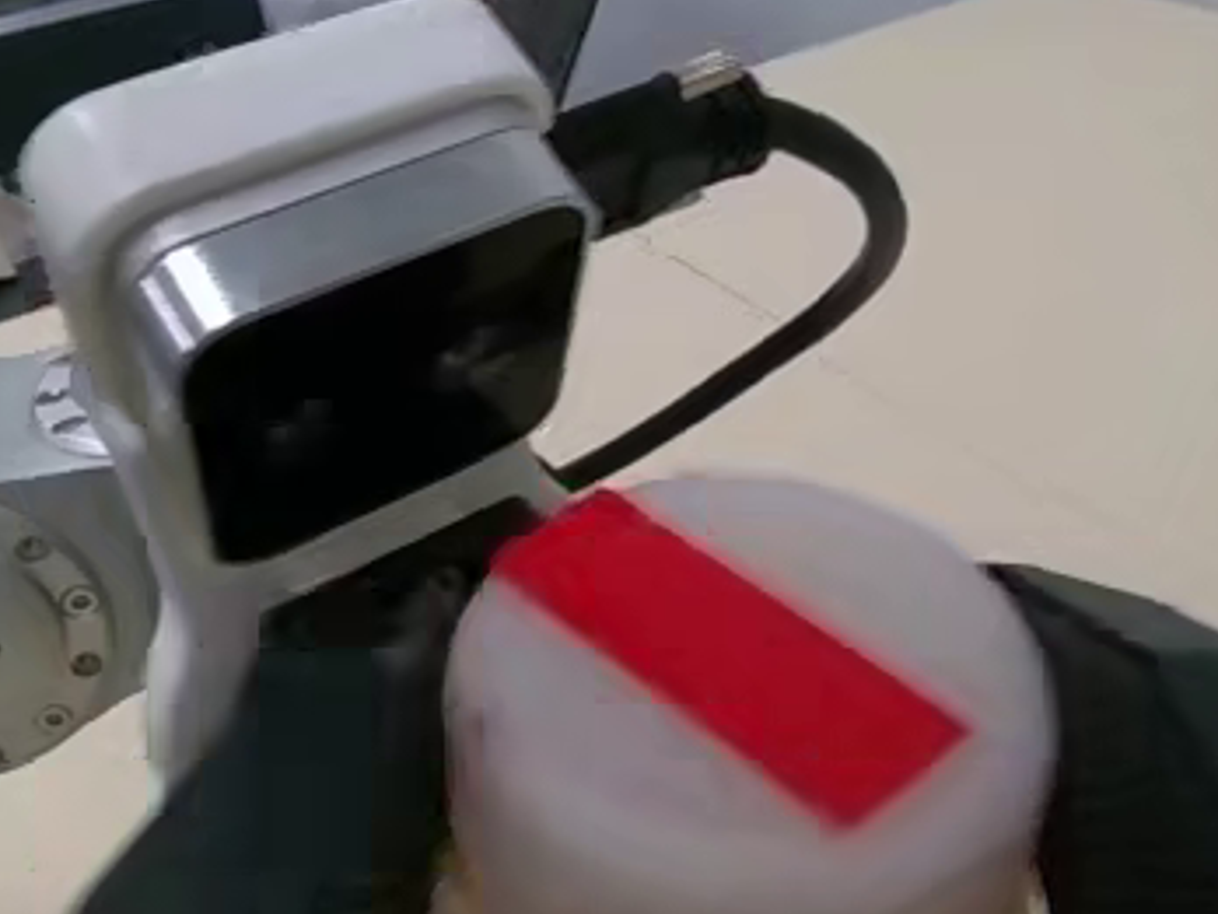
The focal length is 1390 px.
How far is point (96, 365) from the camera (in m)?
0.13
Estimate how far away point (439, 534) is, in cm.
15.9
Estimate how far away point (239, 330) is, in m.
0.12
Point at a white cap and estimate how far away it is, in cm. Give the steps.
Location: (719, 730)
Opposite edges: (456, 812), (1037, 812)
Size in pixels = 1037 - 456 = 581 px
Real size ≈ 3.5 cm
Depth = focal length · real size / size in pixels = 1390 · 3.5 / 581 = 8.4 cm
